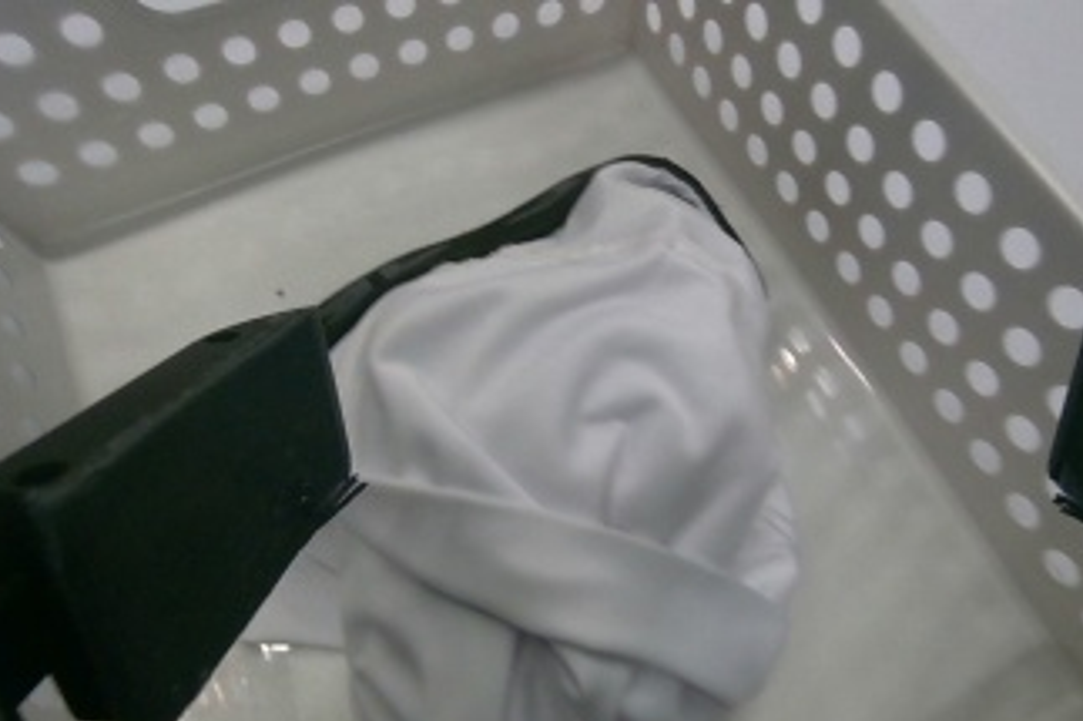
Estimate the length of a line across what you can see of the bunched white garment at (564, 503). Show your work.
Real size ≈ 10.7 cm
Endpoints: (351, 703), (765, 316)
Size in the image = √((765 - 351)² + (703 - 316)²) = 567 px
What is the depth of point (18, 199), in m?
0.190
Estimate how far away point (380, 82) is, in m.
0.217
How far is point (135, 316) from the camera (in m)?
0.198
